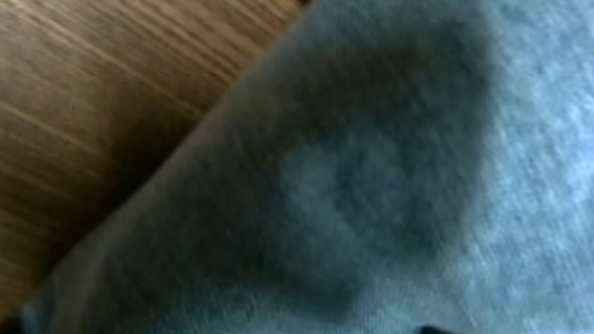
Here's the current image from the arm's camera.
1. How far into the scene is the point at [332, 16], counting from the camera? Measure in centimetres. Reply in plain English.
From the viewpoint of this photo, the point at [332, 16] is 9.7 centimetres away.
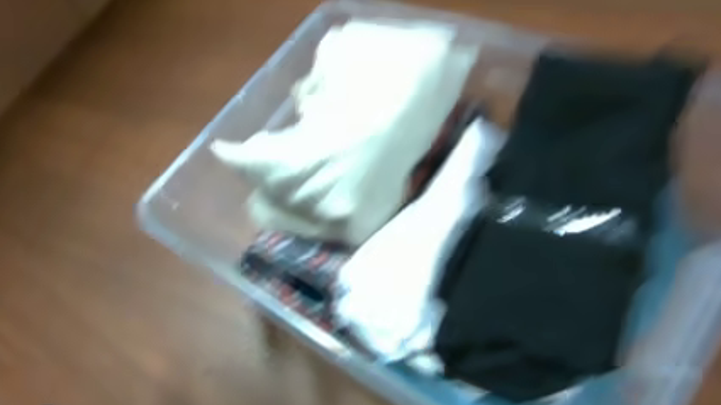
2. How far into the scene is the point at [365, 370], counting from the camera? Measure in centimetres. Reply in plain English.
From the viewpoint of this photo, the point at [365, 370] is 38.4 centimetres away.
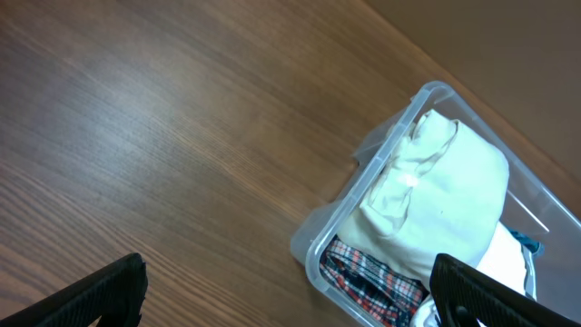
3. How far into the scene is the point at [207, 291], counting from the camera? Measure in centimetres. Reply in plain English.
From the viewpoint of this photo, the point at [207, 291] is 36.0 centimetres away.
